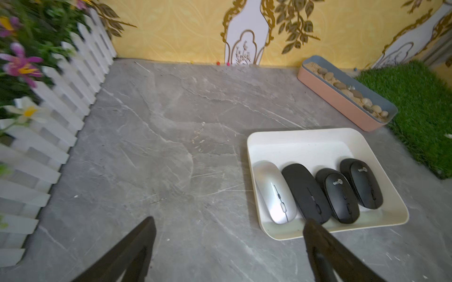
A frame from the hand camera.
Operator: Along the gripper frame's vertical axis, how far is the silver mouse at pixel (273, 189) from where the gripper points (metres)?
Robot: 0.128m down
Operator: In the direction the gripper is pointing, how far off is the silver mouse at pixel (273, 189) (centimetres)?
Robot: 16.3cm
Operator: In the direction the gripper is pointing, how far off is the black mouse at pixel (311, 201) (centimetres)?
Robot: 15.0cm
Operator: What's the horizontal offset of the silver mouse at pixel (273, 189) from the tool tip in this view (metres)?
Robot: 0.090m right
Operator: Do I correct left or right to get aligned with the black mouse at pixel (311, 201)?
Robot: right
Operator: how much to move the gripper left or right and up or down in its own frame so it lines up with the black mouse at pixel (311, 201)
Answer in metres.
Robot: 0.158m right, 0.143m down
